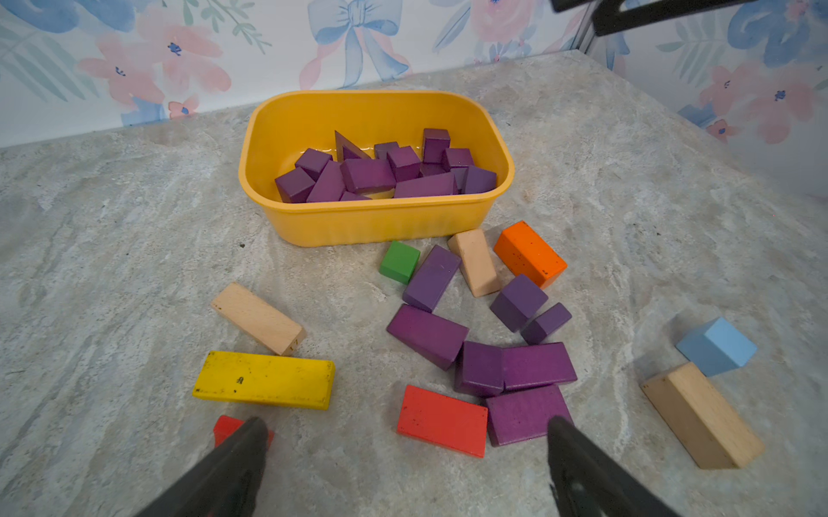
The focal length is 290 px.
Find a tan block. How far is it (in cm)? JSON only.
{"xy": [701, 416], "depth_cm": 20.1}
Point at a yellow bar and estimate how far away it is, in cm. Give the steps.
Location: (264, 380)
Edge pixels: (199, 374), (332, 385)
Size in the image = √((332 − 199)² + (385 − 374)²) = 133 px
True size ≈ 9.2 cm
Depth = focal length × true size ÷ size in the image = 290 × 9.2 ÷ 133 = 20.1 cm
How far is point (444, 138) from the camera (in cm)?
33.6
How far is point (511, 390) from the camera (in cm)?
22.3
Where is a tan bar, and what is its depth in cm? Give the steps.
Location: (475, 261)
Edge pixels: (460, 269), (492, 257)
Size in the image = √((492 − 460)² + (269 − 257)²) = 34 px
True size ≈ 3.3 cm
Depth = focal length × true size ÷ size in the image = 290 × 3.3 ÷ 34 = 28.1 cm
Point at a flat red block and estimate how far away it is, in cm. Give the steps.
Location: (440, 421)
Edge pixels: (401, 409), (486, 433)
Size in the image = √((486 − 401)² + (433 − 409)²) = 88 px
True size ≈ 6.0 cm
Depth = focal length × true size ÷ size in the image = 290 × 6.0 ÷ 88 = 19.8 cm
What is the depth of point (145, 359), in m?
0.218
